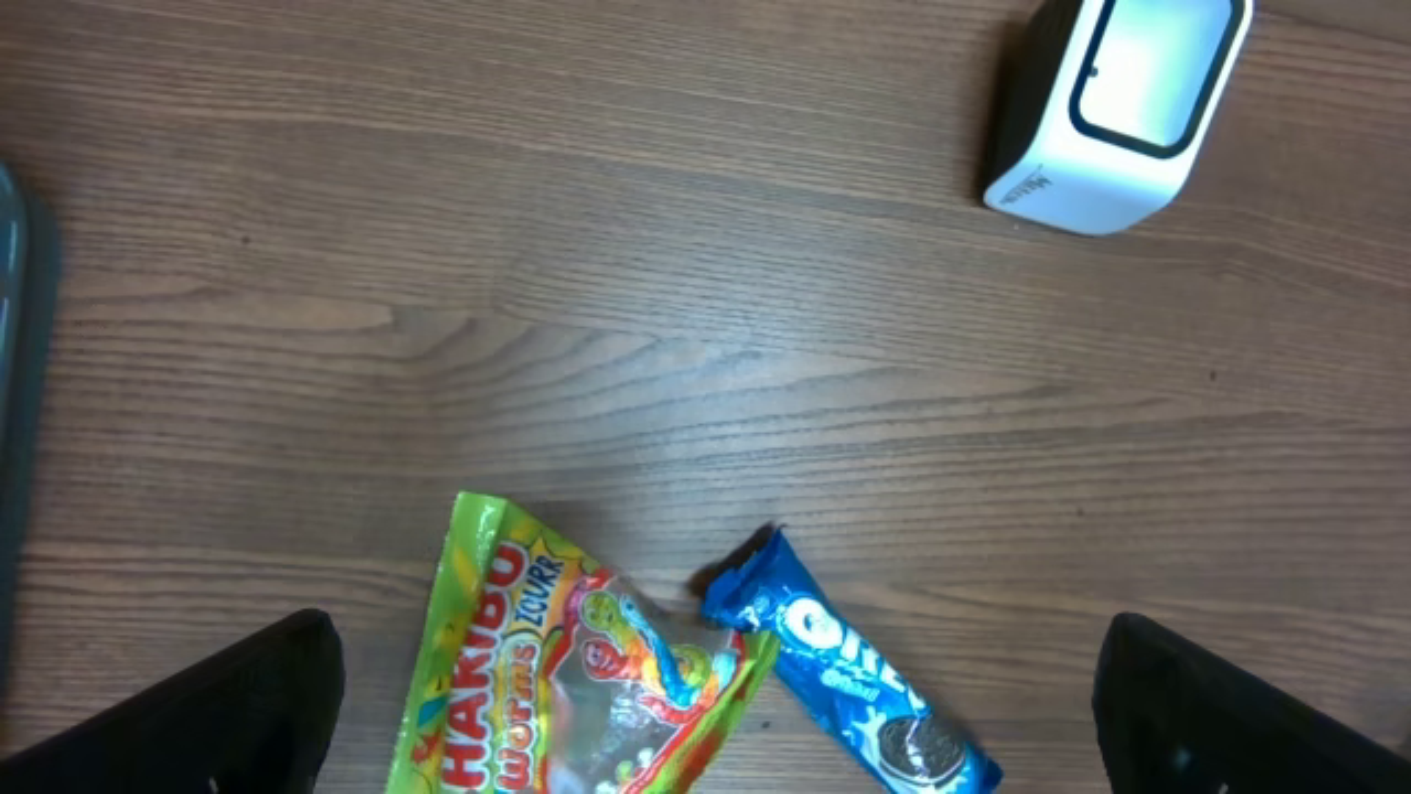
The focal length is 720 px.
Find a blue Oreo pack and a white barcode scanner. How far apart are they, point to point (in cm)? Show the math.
Blue Oreo pack: pixel (865, 704), depth ≈ 35.0 cm
White barcode scanner: pixel (1125, 65), depth ≈ 34.4 cm
Gap in the image plane ≈ 33.6 cm
Depth gap = 35.0 - 34.4 = 0.6 cm
Straight-line distance = sqrt(gap in the image plane^2 + depth gap^2) = sqrt(33.6^2 + 0.6^2) = 33.6 cm
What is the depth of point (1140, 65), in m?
0.345
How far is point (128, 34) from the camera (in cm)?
33.2
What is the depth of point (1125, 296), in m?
0.427
